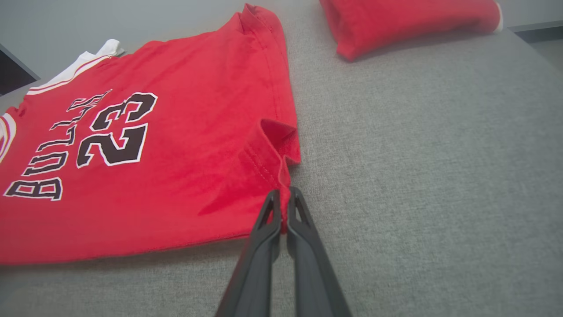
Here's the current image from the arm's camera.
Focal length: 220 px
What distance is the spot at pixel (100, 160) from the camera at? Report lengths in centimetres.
19.6 cm or so.
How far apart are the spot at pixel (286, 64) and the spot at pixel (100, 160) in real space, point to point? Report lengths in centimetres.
About 19.8 cm, straight-line.
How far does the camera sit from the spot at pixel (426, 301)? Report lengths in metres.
0.109 m or so.
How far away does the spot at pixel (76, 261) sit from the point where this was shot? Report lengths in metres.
Approximately 0.164 m.
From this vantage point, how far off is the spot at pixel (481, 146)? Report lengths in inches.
Maybe 5.6 in.
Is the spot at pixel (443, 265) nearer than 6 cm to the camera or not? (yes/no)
No.
